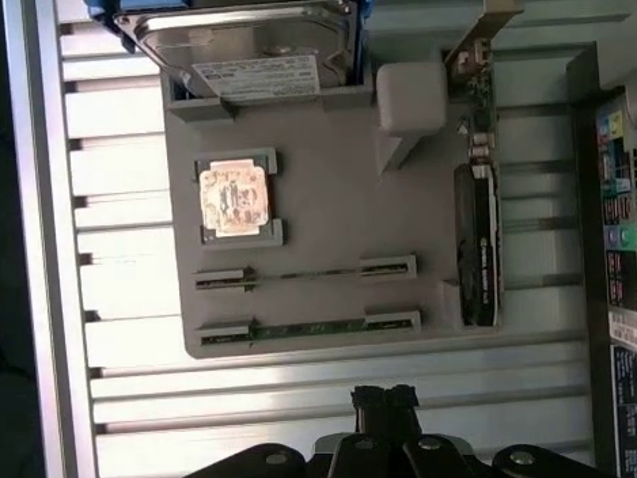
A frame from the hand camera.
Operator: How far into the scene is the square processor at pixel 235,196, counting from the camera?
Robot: around 35.1 centimetres
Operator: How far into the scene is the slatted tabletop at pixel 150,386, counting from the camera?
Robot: around 38.1 centimetres
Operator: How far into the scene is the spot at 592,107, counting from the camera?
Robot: around 34.2 centimetres
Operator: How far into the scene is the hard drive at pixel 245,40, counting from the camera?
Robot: around 24.2 centimetres
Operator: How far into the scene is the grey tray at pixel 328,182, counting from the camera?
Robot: around 36.0 centimetres
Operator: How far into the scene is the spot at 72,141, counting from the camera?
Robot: around 38.1 centimetres
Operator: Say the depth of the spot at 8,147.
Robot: around 120.1 centimetres
